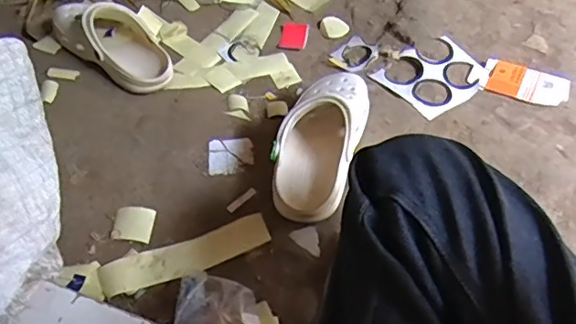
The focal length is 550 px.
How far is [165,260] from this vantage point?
642 millimetres

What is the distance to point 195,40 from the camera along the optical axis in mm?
922

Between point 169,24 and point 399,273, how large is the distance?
2.248 ft

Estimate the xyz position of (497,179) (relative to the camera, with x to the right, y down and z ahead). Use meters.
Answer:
(0.169, 0.014, 0.441)

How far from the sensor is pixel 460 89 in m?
0.793

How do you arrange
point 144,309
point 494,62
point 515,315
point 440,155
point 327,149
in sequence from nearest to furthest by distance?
1. point 515,315
2. point 440,155
3. point 144,309
4. point 327,149
5. point 494,62

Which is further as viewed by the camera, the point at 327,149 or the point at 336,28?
the point at 336,28

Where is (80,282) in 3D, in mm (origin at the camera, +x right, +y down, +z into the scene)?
(-238, 138, 625)

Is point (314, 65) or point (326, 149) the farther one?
point (314, 65)

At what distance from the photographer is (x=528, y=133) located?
0.737 m

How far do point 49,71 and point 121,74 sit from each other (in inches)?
4.61

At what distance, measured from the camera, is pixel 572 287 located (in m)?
0.371

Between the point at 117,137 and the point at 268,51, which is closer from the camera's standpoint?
the point at 117,137

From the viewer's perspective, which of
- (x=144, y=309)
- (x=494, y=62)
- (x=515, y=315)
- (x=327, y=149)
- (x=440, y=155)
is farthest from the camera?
(x=494, y=62)

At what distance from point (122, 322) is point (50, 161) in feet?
0.531

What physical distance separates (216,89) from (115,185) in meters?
0.226

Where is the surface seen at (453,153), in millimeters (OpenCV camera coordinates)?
(137, -7, 454)

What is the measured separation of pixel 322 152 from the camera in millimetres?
702

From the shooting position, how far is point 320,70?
2.952 ft

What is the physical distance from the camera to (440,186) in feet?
1.415

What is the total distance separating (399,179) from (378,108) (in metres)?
0.355

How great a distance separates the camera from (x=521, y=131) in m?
0.741

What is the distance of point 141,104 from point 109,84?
70 mm
